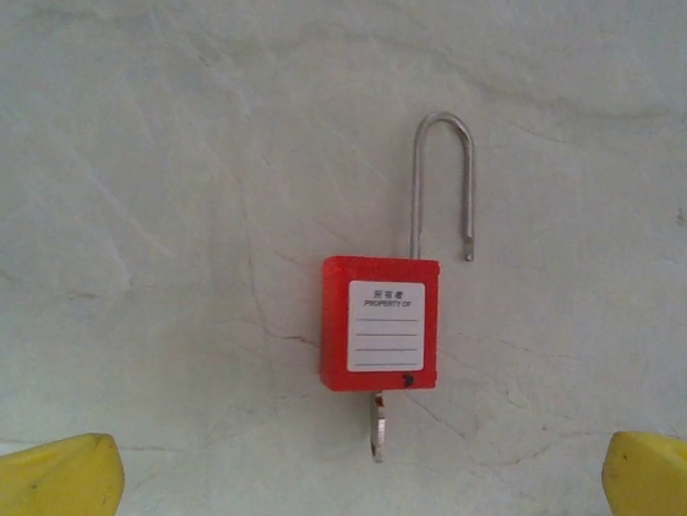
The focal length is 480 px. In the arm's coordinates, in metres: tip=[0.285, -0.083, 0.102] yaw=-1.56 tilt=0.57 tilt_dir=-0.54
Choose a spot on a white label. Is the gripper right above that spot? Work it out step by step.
White label: pixel (385, 309)
Going straight down, the gripper lands at: (285, 381)
Gap right in the image ≈ 0.030 m
Gap up in the image ≈ 0.026 m
Image right, in the arm's axes = (cos(yaw), sin(yaw)) = (cos(-1.56), sin(-1.56)) = (0.011, -1.000)
Image up, in the arm's axes = (-sin(yaw), cos(yaw)) = (1.000, 0.011)
Move = gap right × image right + gap up × image up = 0.030 × (0.011, -1.000) + 0.026 × (1.000, 0.011) = (0.026, -0.030) m
Target = tip + move = (0.285, -0.083) + (0.026, -0.030) = (0.311, -0.113) m
Length of the move = √(0.026² + (-0.030)²) = 0.040 m
Lined up (within 0.02 m)? 0.040 ≥ 0.02, so no
